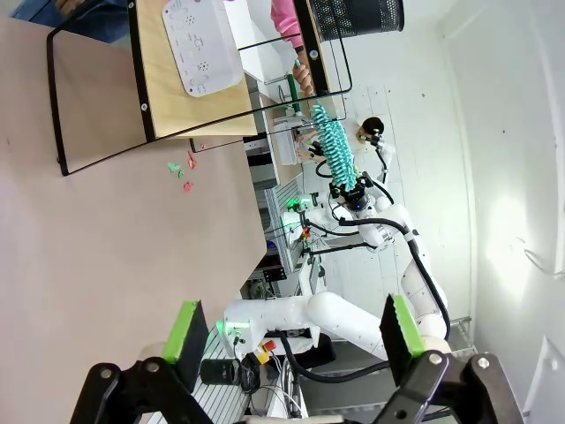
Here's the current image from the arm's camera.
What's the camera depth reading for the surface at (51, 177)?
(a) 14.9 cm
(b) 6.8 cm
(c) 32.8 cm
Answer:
c
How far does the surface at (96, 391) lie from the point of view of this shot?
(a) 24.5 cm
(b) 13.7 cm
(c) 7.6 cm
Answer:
c
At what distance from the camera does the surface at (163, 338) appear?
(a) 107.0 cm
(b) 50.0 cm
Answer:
b
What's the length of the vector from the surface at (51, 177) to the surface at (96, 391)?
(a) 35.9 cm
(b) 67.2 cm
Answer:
a
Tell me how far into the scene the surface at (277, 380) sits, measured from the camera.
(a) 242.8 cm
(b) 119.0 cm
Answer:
b
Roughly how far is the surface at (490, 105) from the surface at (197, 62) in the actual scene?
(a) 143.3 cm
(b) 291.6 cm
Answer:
b
